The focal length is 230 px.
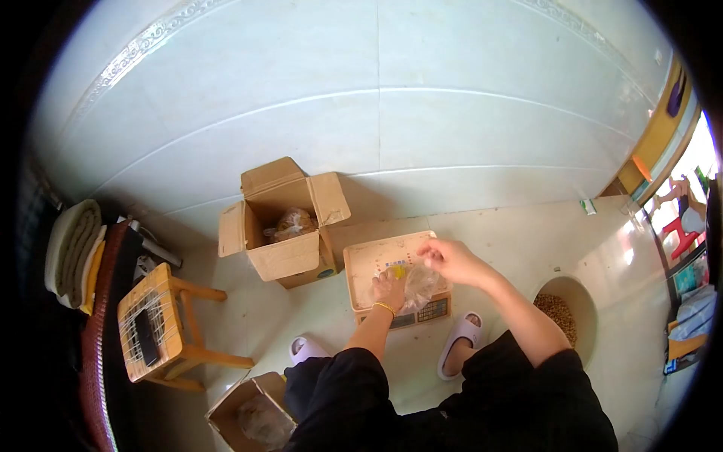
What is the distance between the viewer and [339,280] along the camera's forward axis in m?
0.854

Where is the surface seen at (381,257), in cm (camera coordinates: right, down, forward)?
(4.3, 8.5, 78.0)

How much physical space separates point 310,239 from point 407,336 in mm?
466

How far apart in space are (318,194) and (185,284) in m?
0.567

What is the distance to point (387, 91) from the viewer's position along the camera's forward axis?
494 mm

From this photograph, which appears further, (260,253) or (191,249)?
(191,249)

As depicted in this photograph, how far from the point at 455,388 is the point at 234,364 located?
0.766 metres

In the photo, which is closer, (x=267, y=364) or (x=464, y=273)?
(x=464, y=273)

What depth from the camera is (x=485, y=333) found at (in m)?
0.708

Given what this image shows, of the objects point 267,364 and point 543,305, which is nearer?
point 543,305

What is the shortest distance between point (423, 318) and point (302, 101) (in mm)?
750

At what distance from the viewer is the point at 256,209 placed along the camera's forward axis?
781 mm

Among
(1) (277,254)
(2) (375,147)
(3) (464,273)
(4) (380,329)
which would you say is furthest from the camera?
(2) (375,147)

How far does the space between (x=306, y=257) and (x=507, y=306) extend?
0.477 m

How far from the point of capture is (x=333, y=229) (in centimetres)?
95.8

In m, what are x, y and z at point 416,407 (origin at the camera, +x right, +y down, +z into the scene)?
(0.155, 0.575, 0.595)

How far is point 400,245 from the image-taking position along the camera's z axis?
0.800 m

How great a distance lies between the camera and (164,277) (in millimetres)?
480

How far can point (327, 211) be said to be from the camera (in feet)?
2.051

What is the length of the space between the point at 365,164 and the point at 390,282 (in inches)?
14.54

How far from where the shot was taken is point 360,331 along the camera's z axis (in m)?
0.398

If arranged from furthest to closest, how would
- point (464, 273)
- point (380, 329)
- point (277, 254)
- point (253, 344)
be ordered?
point (253, 344) > point (277, 254) > point (380, 329) > point (464, 273)

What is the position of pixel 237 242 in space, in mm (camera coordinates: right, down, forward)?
(-375, 31, 588)
